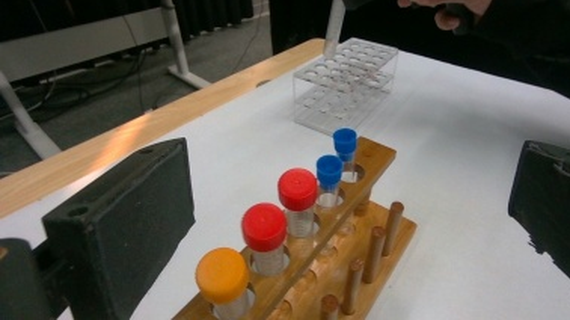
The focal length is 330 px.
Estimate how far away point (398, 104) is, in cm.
49.5
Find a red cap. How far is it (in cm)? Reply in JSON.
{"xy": [299, 181], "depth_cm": 17.0}
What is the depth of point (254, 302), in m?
0.167
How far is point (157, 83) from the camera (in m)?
1.839
